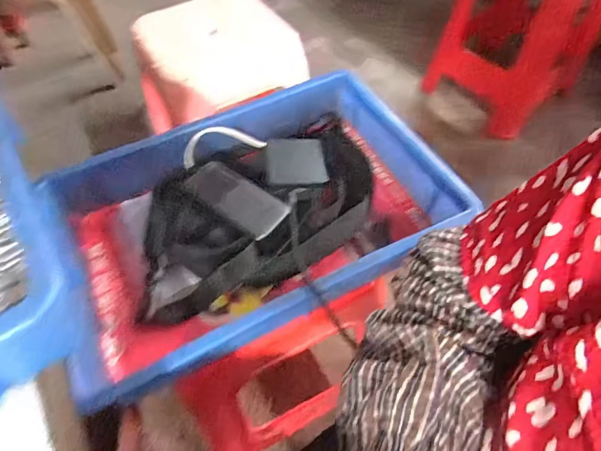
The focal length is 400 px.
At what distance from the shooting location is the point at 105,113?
4.543 ft

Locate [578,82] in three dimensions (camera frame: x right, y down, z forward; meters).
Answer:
(0.818, -0.421, 1.183)

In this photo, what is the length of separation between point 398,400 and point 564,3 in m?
1.317

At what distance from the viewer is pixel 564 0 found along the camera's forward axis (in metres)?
1.100

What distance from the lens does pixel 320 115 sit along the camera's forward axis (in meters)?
0.590

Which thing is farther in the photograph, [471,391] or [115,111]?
[115,111]

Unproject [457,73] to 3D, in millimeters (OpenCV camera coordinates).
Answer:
(517, -502, 1329)

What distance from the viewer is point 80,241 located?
0.493 meters

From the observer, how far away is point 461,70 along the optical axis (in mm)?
1316

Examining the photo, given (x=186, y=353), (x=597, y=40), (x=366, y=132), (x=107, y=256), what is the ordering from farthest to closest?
(x=597, y=40), (x=366, y=132), (x=107, y=256), (x=186, y=353)

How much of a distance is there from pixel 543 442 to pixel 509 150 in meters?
1.233

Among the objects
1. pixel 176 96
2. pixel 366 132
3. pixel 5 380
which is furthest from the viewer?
pixel 176 96

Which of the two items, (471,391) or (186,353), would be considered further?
(186,353)

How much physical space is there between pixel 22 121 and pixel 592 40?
172.5 cm

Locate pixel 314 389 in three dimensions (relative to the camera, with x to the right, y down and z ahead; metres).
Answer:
(0.028, 0.335, 0.825)

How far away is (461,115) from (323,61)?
0.526 meters

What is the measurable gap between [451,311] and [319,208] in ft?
0.797

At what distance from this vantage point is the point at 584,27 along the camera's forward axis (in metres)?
1.135

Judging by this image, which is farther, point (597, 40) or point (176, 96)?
point (597, 40)

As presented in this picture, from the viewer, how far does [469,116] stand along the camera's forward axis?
1.358 m

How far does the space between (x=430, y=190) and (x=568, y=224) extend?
283 millimetres

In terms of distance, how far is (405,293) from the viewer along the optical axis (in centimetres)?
31.1

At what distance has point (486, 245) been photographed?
26.9cm
